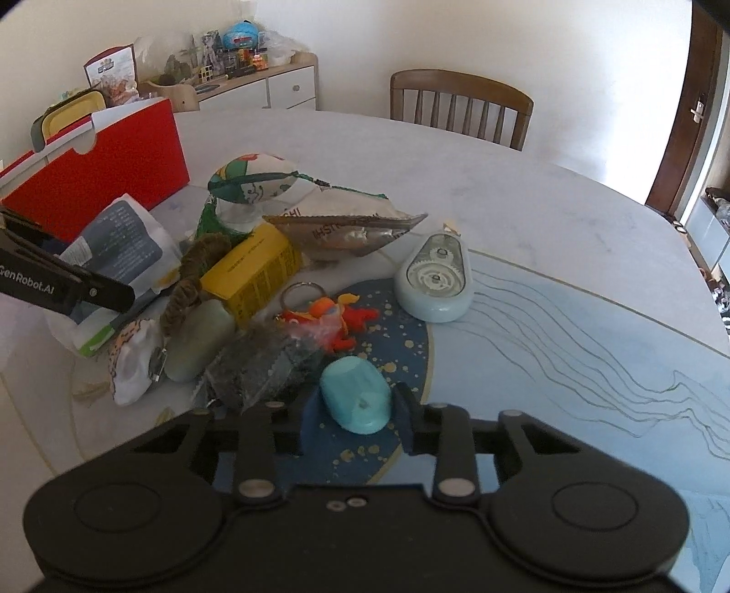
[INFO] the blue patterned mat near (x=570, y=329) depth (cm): 20.1
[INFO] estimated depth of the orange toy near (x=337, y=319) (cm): 18.4
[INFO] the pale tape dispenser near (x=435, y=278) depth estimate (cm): 21.0
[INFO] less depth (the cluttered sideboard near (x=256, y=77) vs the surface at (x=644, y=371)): surface at (x=644, y=371)
